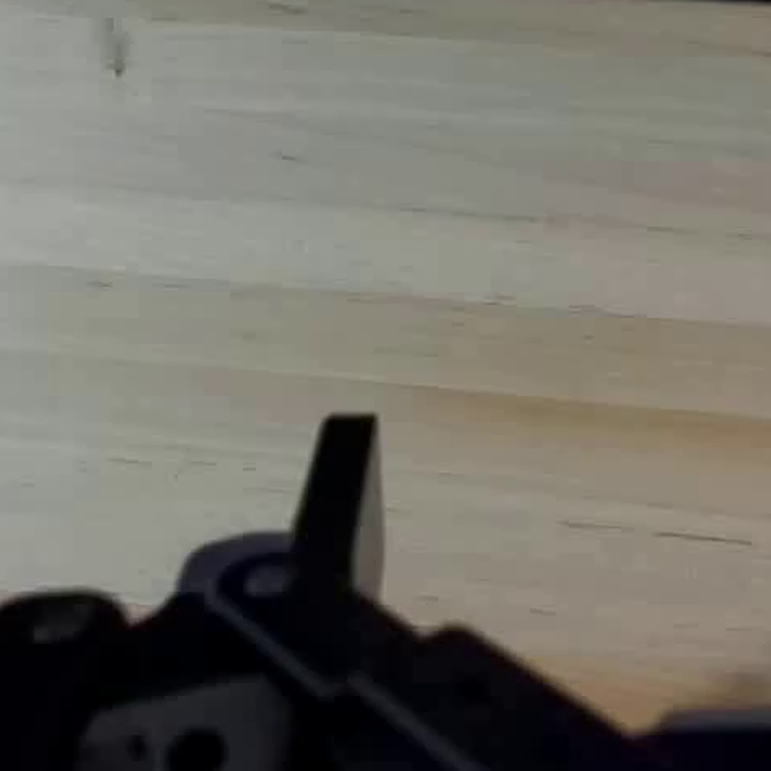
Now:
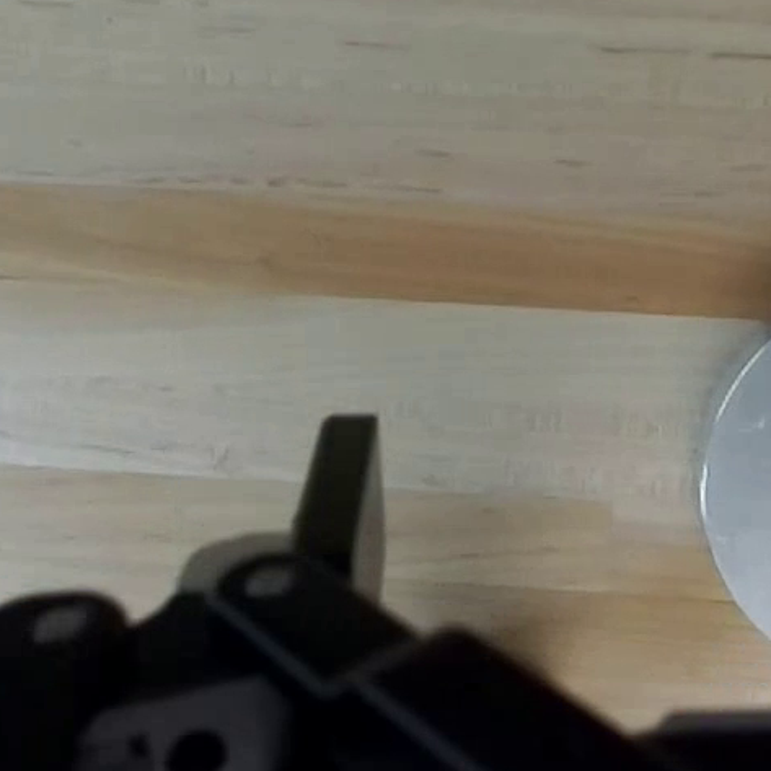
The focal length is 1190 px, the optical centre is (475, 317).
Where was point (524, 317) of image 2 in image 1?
hidden
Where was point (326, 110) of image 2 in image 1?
hidden
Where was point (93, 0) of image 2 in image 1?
[165, 461]
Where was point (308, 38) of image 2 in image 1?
hidden
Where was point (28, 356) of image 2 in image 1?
hidden
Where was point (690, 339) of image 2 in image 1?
hidden
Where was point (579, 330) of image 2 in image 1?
hidden
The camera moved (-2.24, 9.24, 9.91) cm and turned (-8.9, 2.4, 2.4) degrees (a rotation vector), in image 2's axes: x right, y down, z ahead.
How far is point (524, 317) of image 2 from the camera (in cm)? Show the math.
In image 1: hidden, so can't triangulate
Depth by eye ~ 40.1 cm
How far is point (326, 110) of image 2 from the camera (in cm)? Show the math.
In image 1: hidden, so can't triangulate
Depth by eye ~ 39.2 cm
